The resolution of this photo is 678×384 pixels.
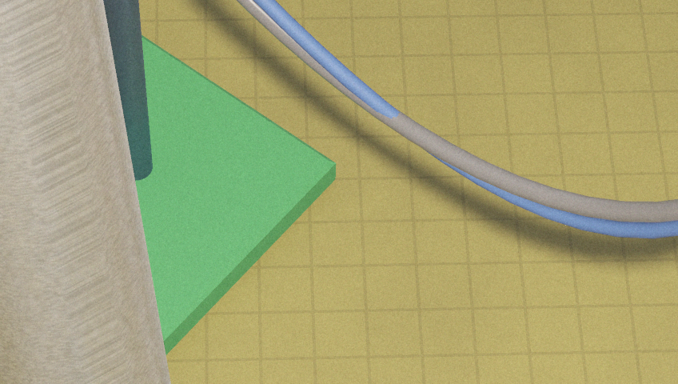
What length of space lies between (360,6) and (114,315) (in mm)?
454

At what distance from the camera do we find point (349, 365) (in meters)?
0.802

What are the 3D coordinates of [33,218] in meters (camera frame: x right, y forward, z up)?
(-0.058, 0.420, -0.005)

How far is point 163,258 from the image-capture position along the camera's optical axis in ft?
2.652

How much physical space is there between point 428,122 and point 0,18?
49.8 centimetres

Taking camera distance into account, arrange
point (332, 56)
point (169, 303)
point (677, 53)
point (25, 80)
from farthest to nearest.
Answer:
point (677, 53) → point (169, 303) → point (332, 56) → point (25, 80)

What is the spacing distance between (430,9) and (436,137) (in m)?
0.227

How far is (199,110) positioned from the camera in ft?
2.776

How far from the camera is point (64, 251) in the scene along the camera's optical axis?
43.1 cm

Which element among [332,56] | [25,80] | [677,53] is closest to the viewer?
[25,80]

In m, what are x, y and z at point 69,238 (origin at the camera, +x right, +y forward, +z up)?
(-0.052, 0.429, -0.009)

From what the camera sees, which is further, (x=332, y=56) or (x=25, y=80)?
(x=332, y=56)

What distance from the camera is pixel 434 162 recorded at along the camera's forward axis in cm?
85.4

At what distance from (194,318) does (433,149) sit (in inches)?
6.45

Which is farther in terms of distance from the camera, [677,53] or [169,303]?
[677,53]

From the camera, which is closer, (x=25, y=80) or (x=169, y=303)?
(x=25, y=80)

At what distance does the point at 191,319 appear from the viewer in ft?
2.631

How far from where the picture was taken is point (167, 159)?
0.833 meters

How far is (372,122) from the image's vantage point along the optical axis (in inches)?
33.99

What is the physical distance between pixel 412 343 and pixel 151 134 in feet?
0.425

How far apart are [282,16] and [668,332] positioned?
0.218m

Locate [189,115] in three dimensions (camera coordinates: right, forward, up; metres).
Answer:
(-0.057, 0.845, 0.029)

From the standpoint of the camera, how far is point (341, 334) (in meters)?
0.809
